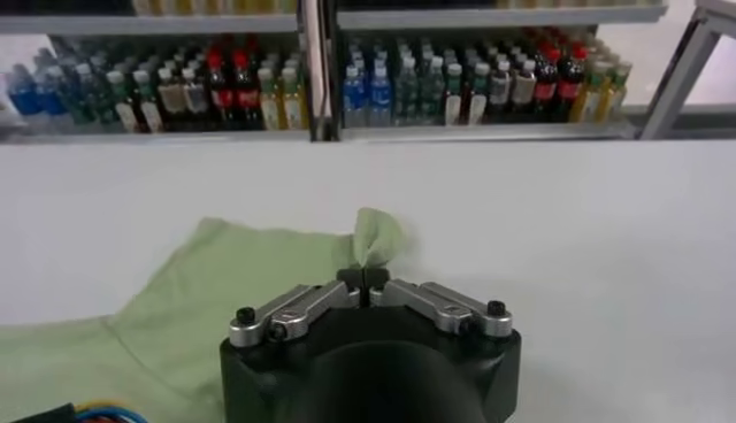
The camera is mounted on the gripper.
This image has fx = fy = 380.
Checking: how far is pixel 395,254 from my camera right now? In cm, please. 24.6 cm
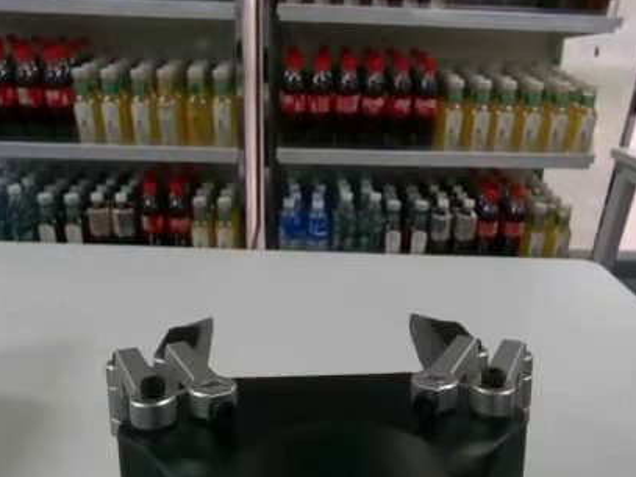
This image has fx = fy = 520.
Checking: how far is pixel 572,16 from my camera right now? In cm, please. 130.5 cm
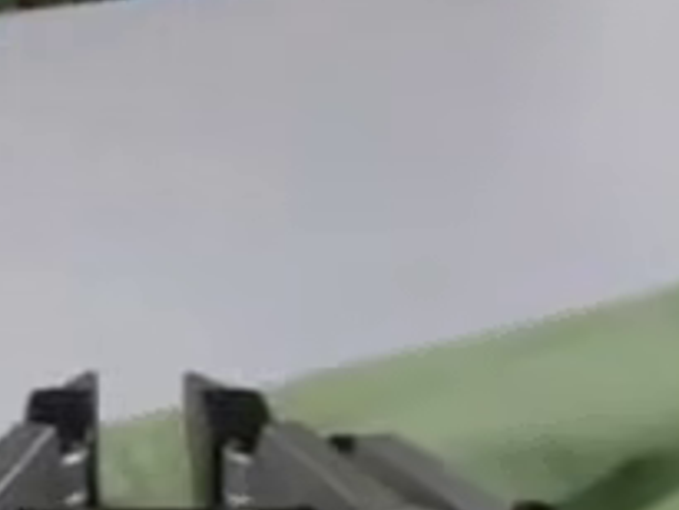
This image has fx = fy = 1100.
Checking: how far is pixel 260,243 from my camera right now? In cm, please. 38.0 cm
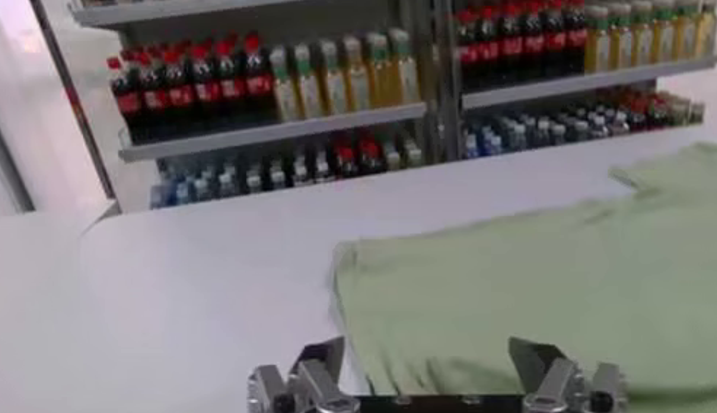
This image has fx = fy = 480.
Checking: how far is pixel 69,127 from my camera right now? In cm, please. 211.4 cm
